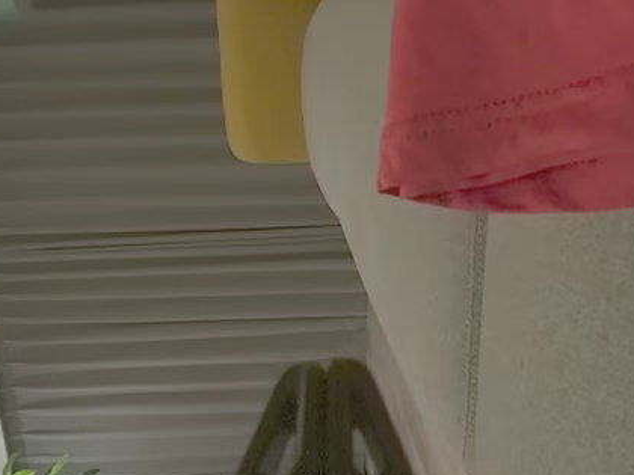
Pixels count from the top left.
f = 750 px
(1) How far into the scene is point [126, 210], counting from the camera?
Solution: 3.85 meters.
(2) Would point [14, 330] be farther from the viewpoint than point [433, 83]?
Solution: Yes.
(3) Please give distance of point [120, 80] from point [59, 97].
Solution: 0.31 meters.
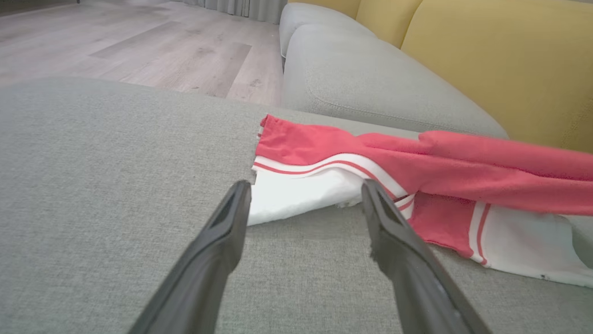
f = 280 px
(4) How far into the scene is point [34, 120], counting from the camera?
Solution: 0.28 meters.
(5) Would point [79, 20] be farther from the viewpoint than point [54, 71]?
Solution: Yes.
(6) Please give distance of point [79, 20] from point [223, 70].
Solution: 1.19 meters.
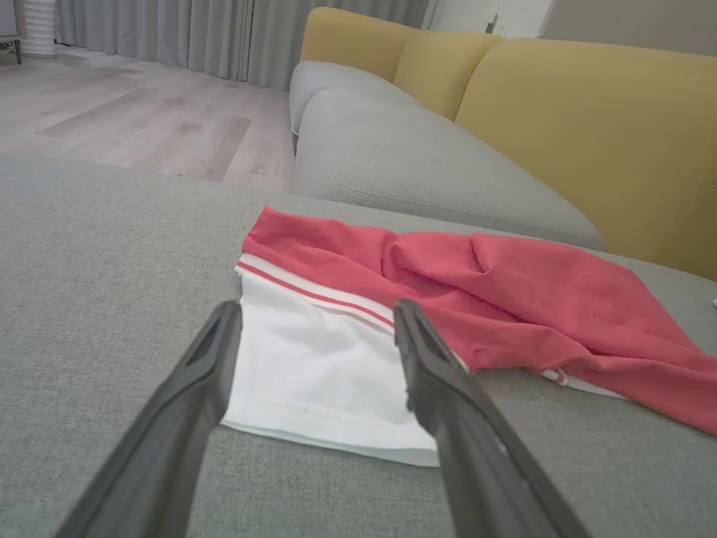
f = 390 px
(7) How far into the scene is point [206, 382], counting from the camera?
Solution: 0.08 meters.
(8) Would point [275, 518] be farther from the viewpoint than point [282, 73]?
Solution: No.
(9) Please give distance of point [206, 382] from point [1, 427].
Solution: 0.14 meters.
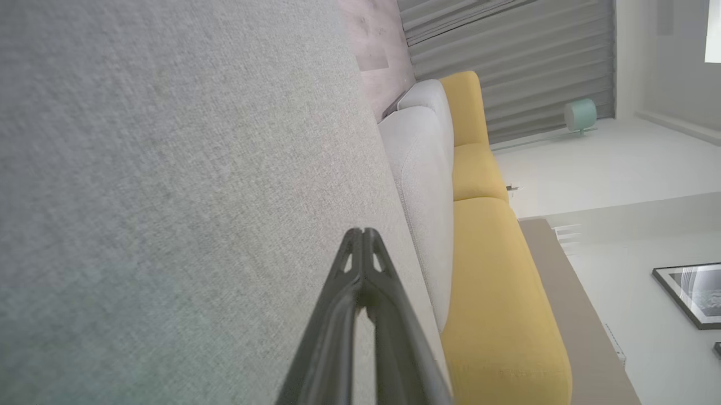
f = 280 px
(10) How far into the scene is point [582, 336], counting from the camera?
Solution: 1.05 meters.
(11) Would point [99, 106] be farther from the viewpoint than point [664, 134]?
Solution: No.
(12) Please give distance of point [664, 134] from point [533, 99].
Solution: 1.26 meters.
